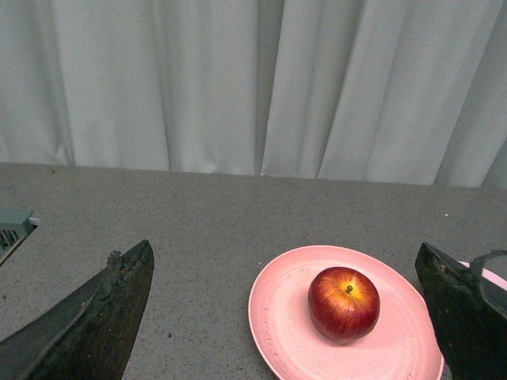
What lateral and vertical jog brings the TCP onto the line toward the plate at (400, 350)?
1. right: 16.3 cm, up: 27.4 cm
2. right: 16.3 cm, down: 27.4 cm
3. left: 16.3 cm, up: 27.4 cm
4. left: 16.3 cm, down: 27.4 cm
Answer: 2
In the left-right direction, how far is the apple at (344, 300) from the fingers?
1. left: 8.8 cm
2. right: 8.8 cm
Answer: 2
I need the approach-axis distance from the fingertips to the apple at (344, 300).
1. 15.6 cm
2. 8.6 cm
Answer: 1
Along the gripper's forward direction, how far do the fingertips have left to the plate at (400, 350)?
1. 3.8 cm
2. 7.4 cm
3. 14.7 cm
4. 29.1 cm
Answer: 3
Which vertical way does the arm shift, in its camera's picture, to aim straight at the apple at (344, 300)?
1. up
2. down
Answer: 2
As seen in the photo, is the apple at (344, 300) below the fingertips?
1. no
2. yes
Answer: 2
